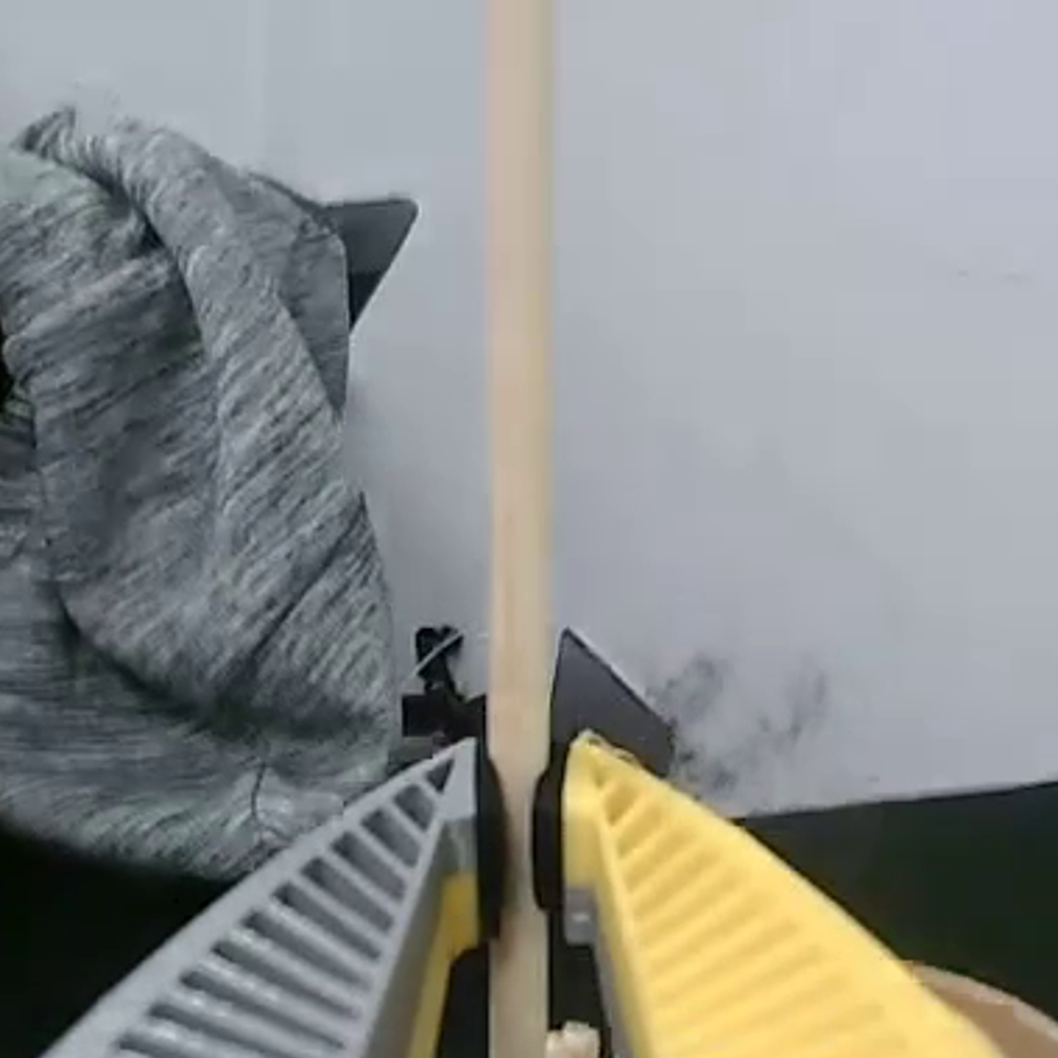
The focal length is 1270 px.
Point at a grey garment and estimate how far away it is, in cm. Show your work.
Pixel: (168, 685)
Edge pixels: (74, 116), (215, 876)
Apparent size = sqrt((215 - 74)^2 + (876 - 116)^2) = 773 px
Actual size ≈ 28.2 cm
Distance = focal length * actual size / apparent size = 1270 * 28.2 / 773 = 46.3 cm
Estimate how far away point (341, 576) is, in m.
0.449
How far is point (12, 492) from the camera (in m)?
0.473
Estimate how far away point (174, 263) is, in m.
0.451
